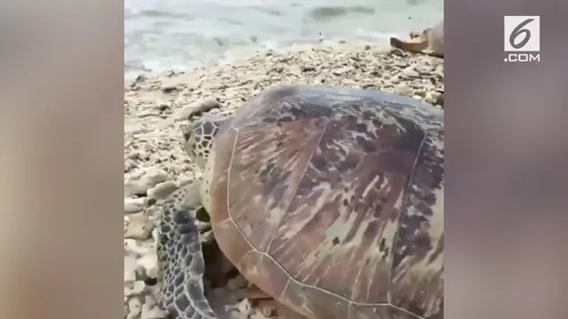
Give me the range from the camera to the white rock at (196, 108). 257 centimeters.
What size is the white rock at (196, 108) along its longest edge? 14 centimeters.
